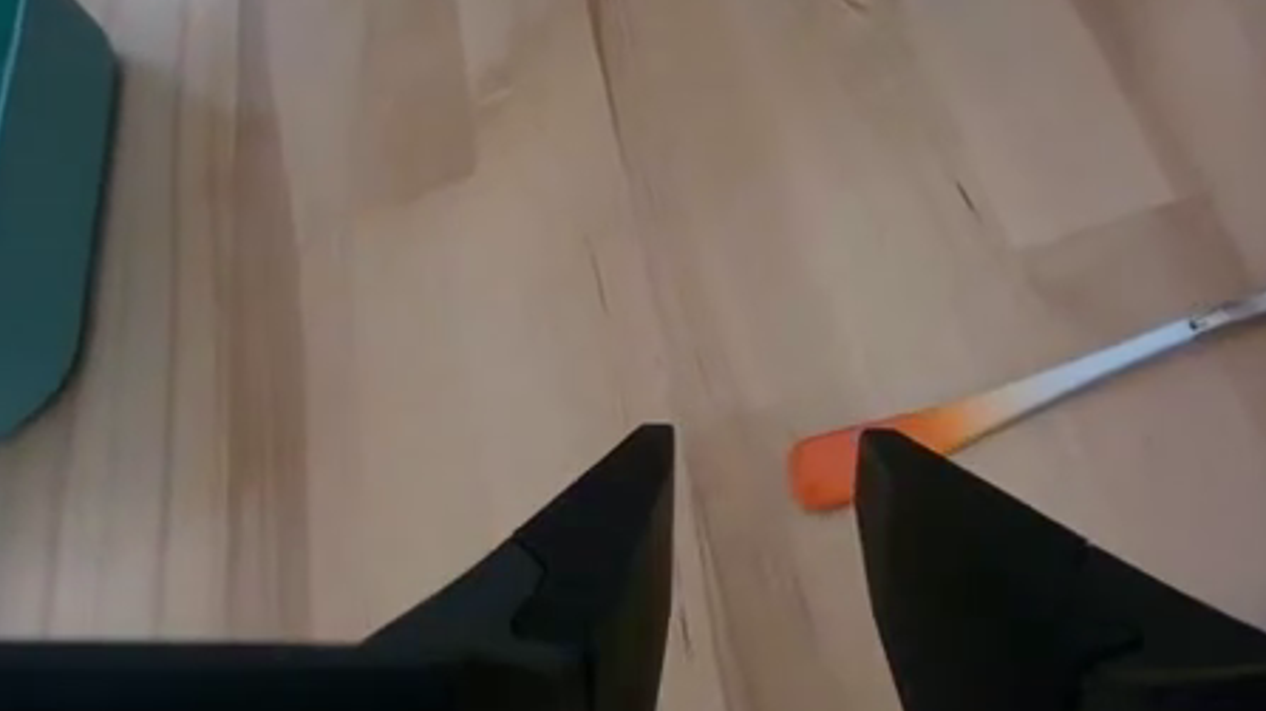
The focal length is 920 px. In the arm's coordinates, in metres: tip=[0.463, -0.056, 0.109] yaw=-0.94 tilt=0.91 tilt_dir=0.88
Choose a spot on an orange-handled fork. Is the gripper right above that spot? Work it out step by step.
Orange-handled fork: pixel (1114, 363)
Going straight down, the gripper lands at: (897, 642)
Error right in the image ≈ 0.054 m
Error up in the image ≈ 0.056 m
Image right, in the arm's axes = (cos(yaw), sin(yaw)) = (cos(-0.94), sin(-0.94)) = (0.590, -0.808)
Image up, in the arm's axes = (-sin(yaw), cos(yaw)) = (0.808, 0.590)
Move = error right × image right + error up × image up = 0.054 × (0.590, -0.808) + 0.056 × (0.808, 0.590) = (0.077, -0.011) m
Target = tip + move = (0.463, -0.056) + (0.077, -0.011) = (0.540, -0.067) m
Length of the move = √(0.077² + (-0.011)²) = 0.078 m
Lined up (within 0.02 m)? 0.078 ≥ 0.02, so no
